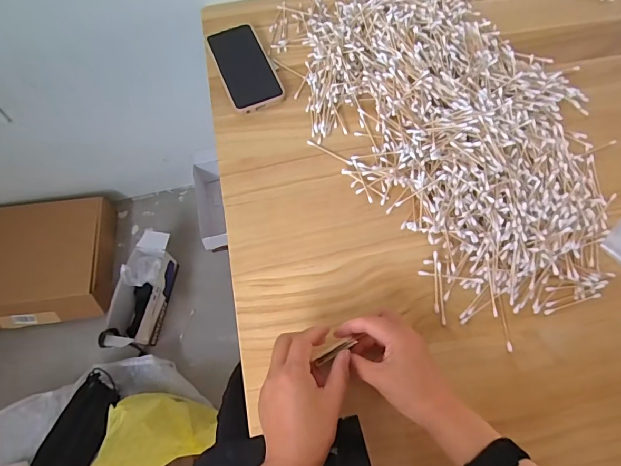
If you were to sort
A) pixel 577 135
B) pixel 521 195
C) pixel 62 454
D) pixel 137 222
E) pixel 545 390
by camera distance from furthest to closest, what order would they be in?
pixel 137 222 → pixel 62 454 → pixel 577 135 → pixel 521 195 → pixel 545 390

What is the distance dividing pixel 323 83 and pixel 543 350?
44.6 centimetres

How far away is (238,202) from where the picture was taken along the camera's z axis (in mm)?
525

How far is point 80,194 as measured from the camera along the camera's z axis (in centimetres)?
122.9

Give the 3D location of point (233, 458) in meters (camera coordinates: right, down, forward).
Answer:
(-0.077, 0.226, 0.406)

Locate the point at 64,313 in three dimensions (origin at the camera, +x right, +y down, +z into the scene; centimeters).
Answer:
(-60.4, 19.7, 99.3)

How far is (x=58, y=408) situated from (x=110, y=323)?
0.207 metres

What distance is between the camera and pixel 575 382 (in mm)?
427

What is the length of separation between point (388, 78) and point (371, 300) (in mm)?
311

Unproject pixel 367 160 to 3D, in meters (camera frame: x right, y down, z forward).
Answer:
(0.077, -0.098, 0.549)

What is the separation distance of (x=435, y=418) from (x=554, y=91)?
485mm

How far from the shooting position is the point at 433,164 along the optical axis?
0.528 meters

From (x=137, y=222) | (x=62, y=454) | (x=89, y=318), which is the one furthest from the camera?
(x=137, y=222)

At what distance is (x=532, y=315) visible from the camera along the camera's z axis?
18.03 inches

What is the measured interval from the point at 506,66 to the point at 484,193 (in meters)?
0.257

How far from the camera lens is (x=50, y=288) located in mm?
988

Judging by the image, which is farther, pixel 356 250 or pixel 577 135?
pixel 577 135

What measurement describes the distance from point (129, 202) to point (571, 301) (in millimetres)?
1068

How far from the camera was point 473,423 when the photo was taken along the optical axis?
1.105 feet

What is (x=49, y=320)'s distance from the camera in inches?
39.29

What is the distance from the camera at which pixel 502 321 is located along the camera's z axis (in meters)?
0.455

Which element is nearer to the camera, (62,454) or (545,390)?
(545,390)
